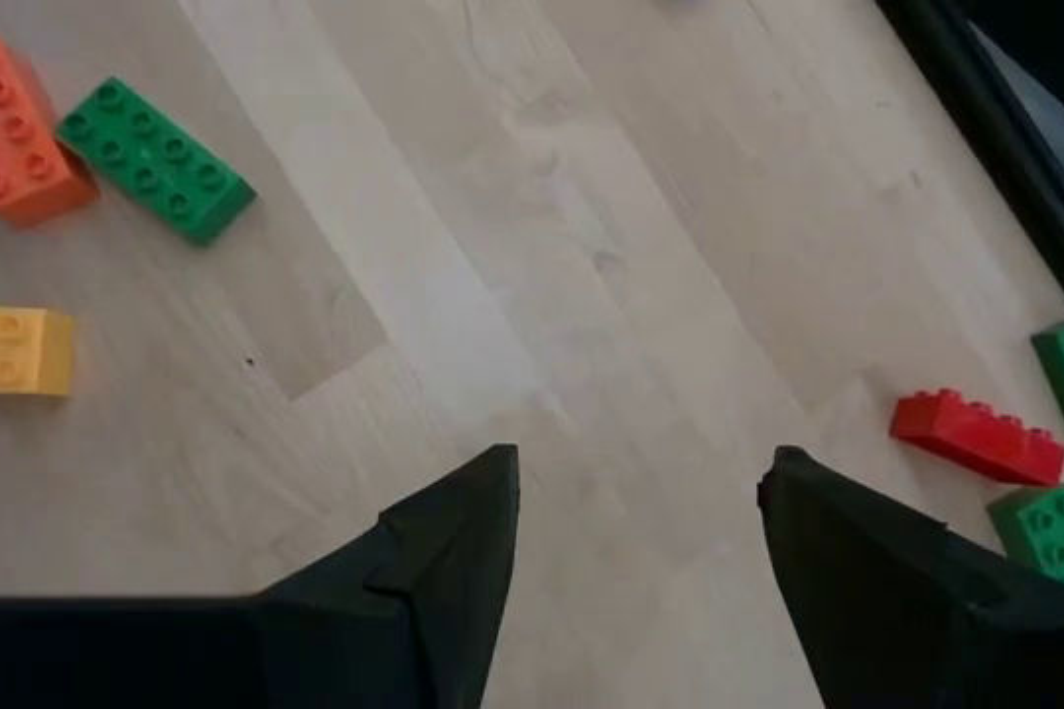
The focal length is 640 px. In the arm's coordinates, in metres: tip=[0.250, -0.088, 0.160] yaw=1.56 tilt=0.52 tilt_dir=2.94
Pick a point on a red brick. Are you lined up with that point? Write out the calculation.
Red brick: at (974, 434)
Where the gripper would land: (564, 463)
Offset right in the image ≈ 0.176 m
Offset up in the image ≈ 0.013 m
Image right, in the arm's axes = (cos(yaw), sin(yaw)) = (cos(1.56), sin(1.56)) = (0.011, 1.000)
Image up, in the arm's axes = (-sin(yaw), cos(yaw)) = (-1.000, 0.011)
Move = offset right · image right + offset up · image up = 0.176 · (0.011, 1.000) + 0.013 · (-1.000, 0.011) = (-0.011, 0.176) m
New position = tip + move = (0.250, -0.088) + (-0.011, 0.176) = (0.239, 0.088) m
Length of the move = √((-0.011)² + 0.176²) = 0.176 m
Lined up (within 0.02 m)? 0.176 ≥ 0.02, so no
